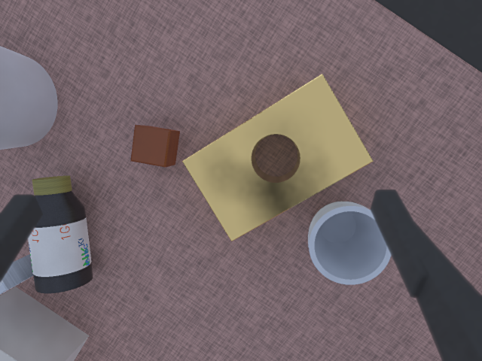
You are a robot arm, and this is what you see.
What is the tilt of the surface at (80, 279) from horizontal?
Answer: ~67°
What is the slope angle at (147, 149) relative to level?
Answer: ~0°
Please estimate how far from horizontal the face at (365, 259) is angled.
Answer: ~84°
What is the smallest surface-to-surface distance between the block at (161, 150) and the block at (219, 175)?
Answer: ~0.017 m
